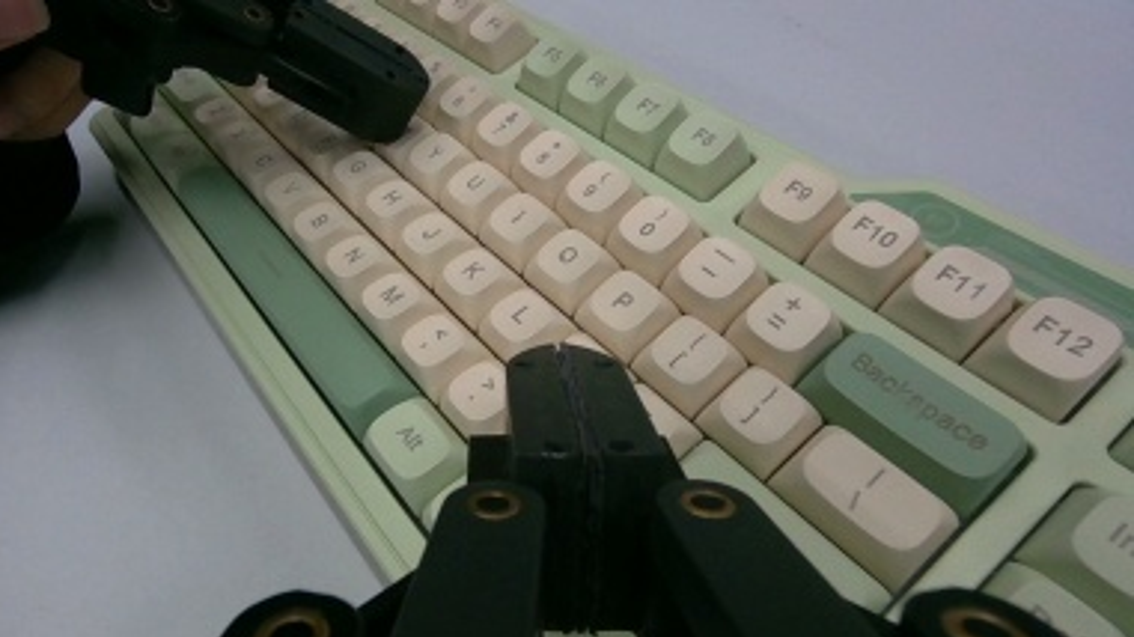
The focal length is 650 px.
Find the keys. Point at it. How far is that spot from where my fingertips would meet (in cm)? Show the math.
Where the fingertips would meet: pixel (553, 394), depth ≈ 11.2 cm
Keys: pixel (587, 194), depth ≈ 16.2 cm
Ahead = object depth − fingertip depth = 16.2 − 11.2 = 5.0 cm
Right of the fingertips ≈ 1.3 cm
Down from the fingertips ≈ -4.7 cm
Distance = √(ahead² + right² + down²) = √(5.0² + 1.3² + (-4.7)²) = 7.0 cm
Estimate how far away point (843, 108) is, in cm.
21.1
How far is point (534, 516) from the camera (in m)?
0.066
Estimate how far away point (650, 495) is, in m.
0.073
